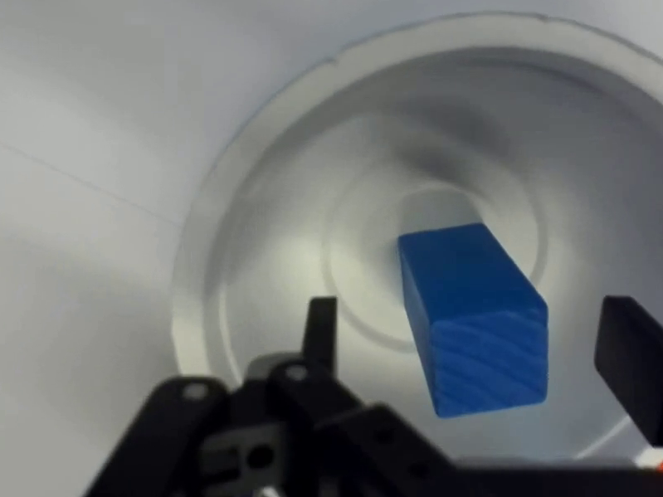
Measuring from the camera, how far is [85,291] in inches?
8.89

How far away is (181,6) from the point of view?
19.1 centimetres

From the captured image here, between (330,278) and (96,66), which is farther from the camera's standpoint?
(330,278)

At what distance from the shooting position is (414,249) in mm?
207

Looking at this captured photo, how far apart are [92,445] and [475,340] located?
17.1 cm

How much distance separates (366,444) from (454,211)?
0.462 feet

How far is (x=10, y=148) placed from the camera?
0.206 meters

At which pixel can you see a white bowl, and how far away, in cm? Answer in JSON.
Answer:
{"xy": [206, 289], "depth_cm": 17.0}

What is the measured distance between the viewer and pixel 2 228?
21.6 cm

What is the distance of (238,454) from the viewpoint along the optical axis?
4.44 inches

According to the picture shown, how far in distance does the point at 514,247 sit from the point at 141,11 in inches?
5.88

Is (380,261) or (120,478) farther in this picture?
(380,261)

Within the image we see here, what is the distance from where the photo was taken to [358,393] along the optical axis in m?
0.224

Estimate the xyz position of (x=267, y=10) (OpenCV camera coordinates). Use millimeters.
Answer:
(-20, -74, 192)

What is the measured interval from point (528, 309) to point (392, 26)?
0.325 ft

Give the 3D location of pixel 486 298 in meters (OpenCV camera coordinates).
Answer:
(0.043, 0.014, 0.167)

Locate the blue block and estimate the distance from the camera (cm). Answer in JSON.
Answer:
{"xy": [475, 316], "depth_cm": 16.0}

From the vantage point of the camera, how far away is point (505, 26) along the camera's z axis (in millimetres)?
135

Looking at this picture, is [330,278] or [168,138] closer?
[168,138]
